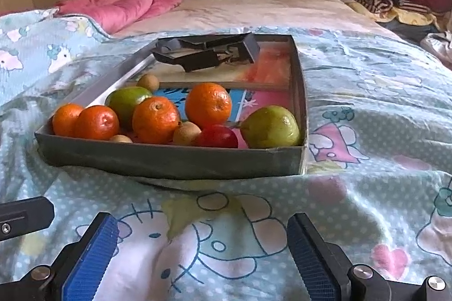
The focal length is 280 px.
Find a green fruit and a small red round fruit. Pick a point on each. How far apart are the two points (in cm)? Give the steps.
Green fruit: at (270, 127), depth ~ 16.5 cm
Small red round fruit: at (215, 135), depth ~ 19.3 cm
Gap across the image ~ 3.3 cm
Depth gap = 19.3 - 16.5 = 2.8 cm
Total distance = sqrt(gap across the image**2 + depth gap**2) = sqrt(3.3**2 + 2.8**2) = 4.3 cm
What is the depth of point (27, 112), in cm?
31.7
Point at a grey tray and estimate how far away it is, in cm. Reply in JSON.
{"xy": [156, 161], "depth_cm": 18.4}
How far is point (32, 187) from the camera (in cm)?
19.3
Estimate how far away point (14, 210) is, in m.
0.12
